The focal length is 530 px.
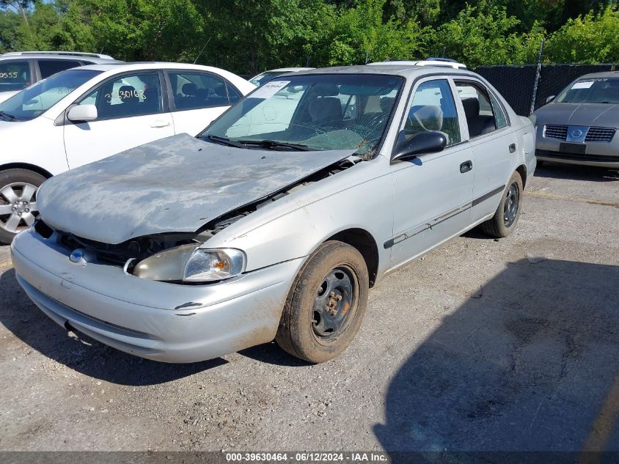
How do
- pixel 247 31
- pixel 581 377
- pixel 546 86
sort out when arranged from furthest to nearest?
1. pixel 247 31
2. pixel 546 86
3. pixel 581 377

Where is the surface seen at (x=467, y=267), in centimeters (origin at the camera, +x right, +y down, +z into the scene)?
(143, 32, 482)

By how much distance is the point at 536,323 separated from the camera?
3.80 metres

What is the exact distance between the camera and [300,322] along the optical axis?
293 cm

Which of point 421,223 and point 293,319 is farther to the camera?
point 421,223

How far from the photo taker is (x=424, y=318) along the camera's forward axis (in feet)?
12.7

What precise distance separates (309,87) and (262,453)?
2804mm

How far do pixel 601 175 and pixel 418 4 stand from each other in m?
18.8

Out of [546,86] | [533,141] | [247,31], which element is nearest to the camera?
[533,141]

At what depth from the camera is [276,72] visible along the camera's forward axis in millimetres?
13243

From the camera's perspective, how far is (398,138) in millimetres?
3630

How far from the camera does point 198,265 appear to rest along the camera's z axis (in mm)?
2629

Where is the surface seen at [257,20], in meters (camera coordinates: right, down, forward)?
(-1.68, -6.85, 17.24)

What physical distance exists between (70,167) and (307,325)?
3628 millimetres

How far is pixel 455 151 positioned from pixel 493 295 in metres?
1.19

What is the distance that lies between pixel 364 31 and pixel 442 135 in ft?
50.2

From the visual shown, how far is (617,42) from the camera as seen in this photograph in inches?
576

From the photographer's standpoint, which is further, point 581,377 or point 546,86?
point 546,86

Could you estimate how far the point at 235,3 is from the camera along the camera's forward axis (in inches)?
661

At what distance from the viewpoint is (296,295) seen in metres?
2.90

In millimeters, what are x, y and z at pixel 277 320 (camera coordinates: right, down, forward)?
(-171, 477, 2856)

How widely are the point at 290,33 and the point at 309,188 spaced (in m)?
15.6

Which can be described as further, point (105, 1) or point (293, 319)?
point (105, 1)
